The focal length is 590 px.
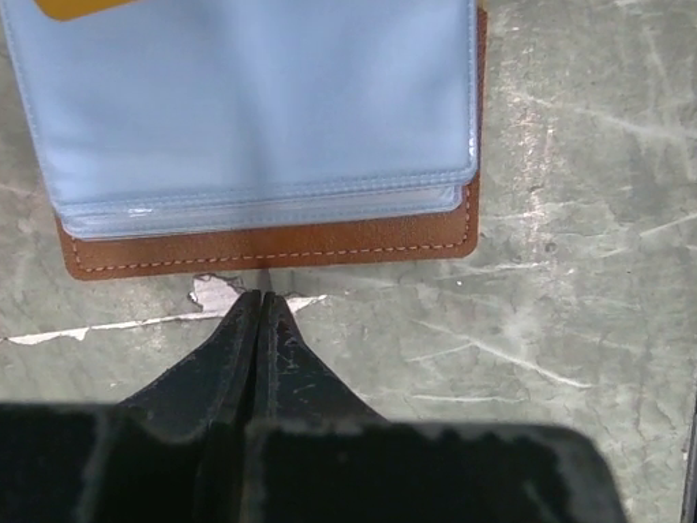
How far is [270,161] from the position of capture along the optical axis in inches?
4.87

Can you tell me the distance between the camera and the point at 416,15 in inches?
4.52

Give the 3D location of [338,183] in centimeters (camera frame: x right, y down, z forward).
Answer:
(-0.2, -1.7, 12.7)

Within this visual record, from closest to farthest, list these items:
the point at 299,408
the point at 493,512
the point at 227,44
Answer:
the point at 493,512
the point at 299,408
the point at 227,44

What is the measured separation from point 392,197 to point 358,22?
0.038 metres

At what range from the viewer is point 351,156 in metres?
0.125

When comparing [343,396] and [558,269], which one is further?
[558,269]

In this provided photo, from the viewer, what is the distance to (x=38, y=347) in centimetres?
16.1

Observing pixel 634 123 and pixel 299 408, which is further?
pixel 634 123

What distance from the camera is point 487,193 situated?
149 mm

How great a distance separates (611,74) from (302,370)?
0.100 m

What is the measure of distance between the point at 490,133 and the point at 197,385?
0.093 meters

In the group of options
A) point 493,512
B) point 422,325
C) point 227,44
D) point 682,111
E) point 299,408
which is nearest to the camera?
point 493,512

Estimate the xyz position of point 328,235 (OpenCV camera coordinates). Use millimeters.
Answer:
(-5, -6, 145)

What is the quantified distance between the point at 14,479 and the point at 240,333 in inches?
3.20

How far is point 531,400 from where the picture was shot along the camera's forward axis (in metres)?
0.177

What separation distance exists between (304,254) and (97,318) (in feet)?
0.204

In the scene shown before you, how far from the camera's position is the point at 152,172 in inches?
4.84

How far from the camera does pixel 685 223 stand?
15.6 centimetres

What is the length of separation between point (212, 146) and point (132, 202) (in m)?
0.022

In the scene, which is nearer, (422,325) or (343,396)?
(343,396)

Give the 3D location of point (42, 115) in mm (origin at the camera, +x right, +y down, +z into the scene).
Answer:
(-64, -31, 117)

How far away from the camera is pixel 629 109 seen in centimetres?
14.2
